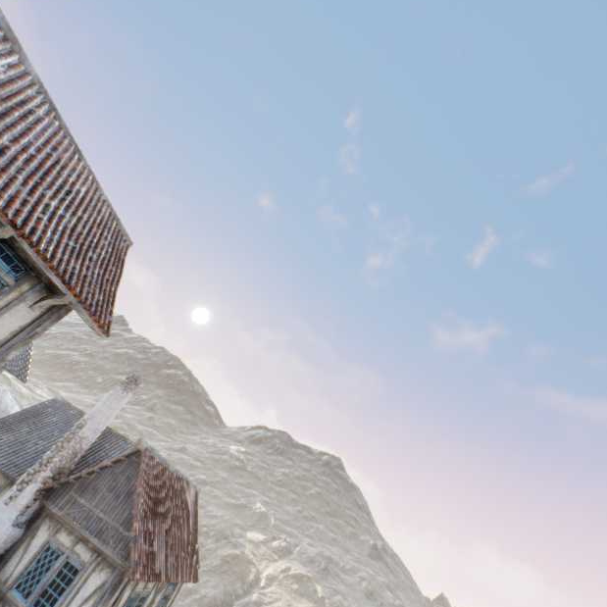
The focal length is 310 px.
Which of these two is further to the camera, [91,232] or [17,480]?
[17,480]

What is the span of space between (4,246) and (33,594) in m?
10.8

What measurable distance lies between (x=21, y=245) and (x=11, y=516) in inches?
406

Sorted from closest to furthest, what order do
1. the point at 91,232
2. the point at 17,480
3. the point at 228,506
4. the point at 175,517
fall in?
the point at 91,232 < the point at 17,480 < the point at 175,517 < the point at 228,506

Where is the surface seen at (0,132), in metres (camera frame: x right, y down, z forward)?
(-5.38, -3.03, 5.45)

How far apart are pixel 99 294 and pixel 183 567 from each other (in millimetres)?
12864

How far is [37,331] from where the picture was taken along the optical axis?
21.1ft

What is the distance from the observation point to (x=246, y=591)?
3941 cm

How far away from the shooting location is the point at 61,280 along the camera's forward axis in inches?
242

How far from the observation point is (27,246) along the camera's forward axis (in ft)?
18.1

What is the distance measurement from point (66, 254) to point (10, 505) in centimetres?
987

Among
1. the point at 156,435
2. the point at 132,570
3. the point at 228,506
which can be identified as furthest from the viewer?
the point at 156,435

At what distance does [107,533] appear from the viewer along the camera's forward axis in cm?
1023

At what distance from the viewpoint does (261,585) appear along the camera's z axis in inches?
1644

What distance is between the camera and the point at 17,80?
20.1 feet

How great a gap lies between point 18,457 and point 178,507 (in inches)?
266

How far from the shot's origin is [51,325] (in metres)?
6.64

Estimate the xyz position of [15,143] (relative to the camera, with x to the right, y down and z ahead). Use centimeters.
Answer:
(-535, -297, 571)

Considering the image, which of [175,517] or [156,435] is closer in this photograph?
[175,517]

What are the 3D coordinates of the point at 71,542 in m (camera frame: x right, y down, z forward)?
(-7.58, 7.77, 10.21)

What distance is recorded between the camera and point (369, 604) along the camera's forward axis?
2034 inches

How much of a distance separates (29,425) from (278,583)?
149ft

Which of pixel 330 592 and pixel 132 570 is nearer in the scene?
pixel 132 570
